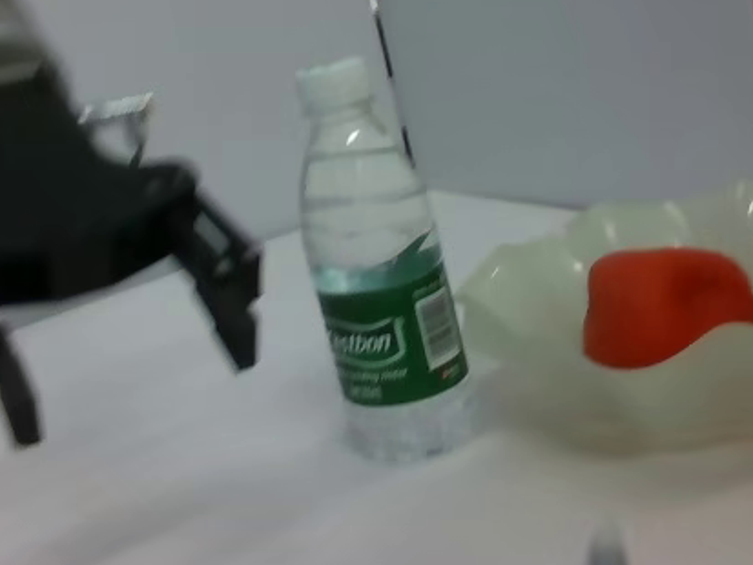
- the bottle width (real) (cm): 5.8
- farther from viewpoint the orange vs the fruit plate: fruit plate
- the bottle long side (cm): 17.5
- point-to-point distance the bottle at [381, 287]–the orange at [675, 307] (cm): 12.1
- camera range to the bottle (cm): 46.4
